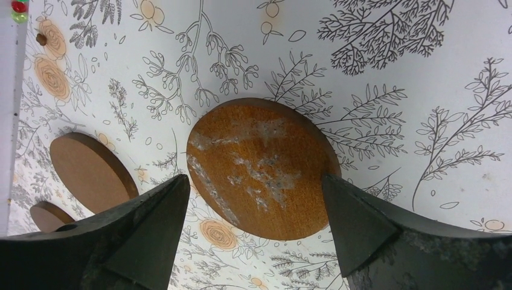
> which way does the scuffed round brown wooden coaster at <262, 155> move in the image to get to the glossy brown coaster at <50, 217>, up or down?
Down.
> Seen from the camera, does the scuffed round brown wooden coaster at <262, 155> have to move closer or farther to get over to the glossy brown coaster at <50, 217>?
Farther.
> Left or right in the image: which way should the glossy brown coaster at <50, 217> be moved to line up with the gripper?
Right.
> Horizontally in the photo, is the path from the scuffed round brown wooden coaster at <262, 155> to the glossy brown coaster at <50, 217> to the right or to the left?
Left.
